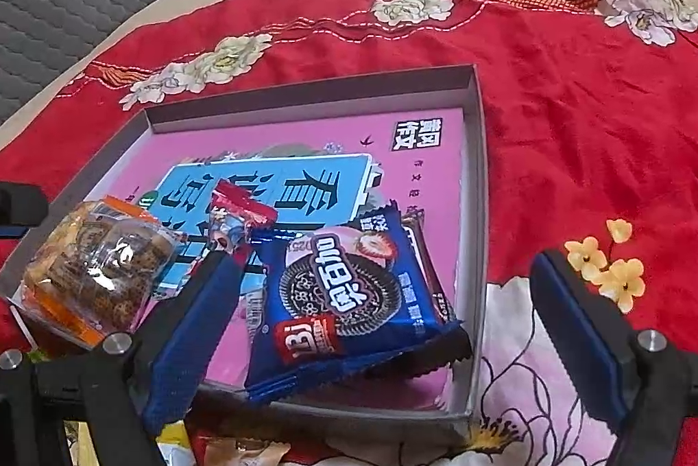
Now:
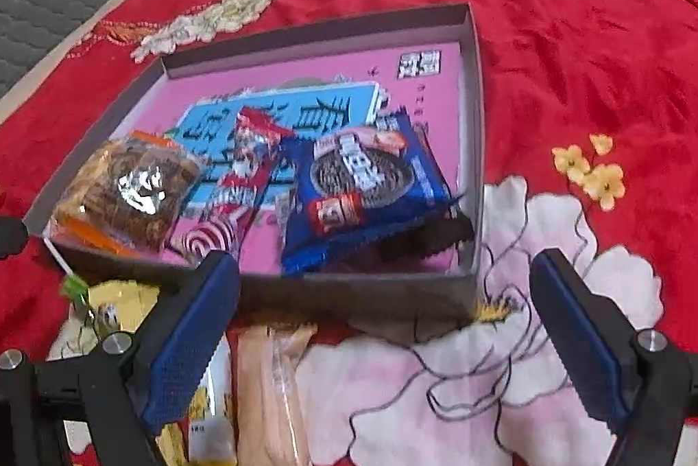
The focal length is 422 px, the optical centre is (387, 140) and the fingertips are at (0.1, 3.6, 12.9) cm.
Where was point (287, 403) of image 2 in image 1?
out of view
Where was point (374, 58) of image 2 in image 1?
[369, 125]
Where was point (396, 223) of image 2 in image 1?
[378, 353]
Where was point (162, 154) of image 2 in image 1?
[132, 229]
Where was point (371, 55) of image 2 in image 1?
[366, 121]
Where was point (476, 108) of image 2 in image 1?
[479, 192]
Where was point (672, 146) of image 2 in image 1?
out of view
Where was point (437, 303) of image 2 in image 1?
[426, 432]
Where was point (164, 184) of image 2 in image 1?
[133, 262]
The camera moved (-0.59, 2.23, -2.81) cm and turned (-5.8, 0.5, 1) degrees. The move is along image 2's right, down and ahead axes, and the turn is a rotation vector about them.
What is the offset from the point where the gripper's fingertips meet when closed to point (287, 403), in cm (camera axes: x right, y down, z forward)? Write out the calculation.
In image 1: out of view, so can't triangulate
Depth by eye ≈ 12.6 cm
Right of the camera ≈ -3.6 cm
Down from the camera ≈ 9.4 cm
From the fingertips = (right, down, depth) - fingertips = (-3.6, 9.4, 12.6) - (0.1, 3.6, 12.9) = (-3.7, 5.8, -0.3) cm
Is that point where the fingertips would close? no
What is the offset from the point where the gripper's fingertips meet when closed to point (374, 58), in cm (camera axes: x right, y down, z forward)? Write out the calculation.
In image 1: (369, 125)
Lens distortion: small
Corrected for the turn = (369, 125) rotated by (5.8, -0.5, -1) degrees = (364, 82)
Disparity in y = 82 - 58 = 24 px
Pixels from centre = 82 - 140 = -58 px
Depth = (focal length · move down - pixels from centre · move ahead) / disparity = (422 · 2.23 - (-58) · (-2.81)) / 24 = (941.06 - 162.98) / 24 = 778.08 / 24 = 32.4 cm
Right of the camera = (x - centre x) · depth / focal length = (374 - 387) · 32.4 / 422 = -1.0 cm
Down from the camera = (y - centre y) · depth / focal length = (58 - 140) · 32.4 / 422 = -6.3 cm
From the fingertips = (right, down, depth) - fingertips = (-1.0, -6.3, 32.4) - (0.1, 3.6, 12.9) = (-1.1, -9.9, 19.5) cm
Is that point where the fingertips would close? no
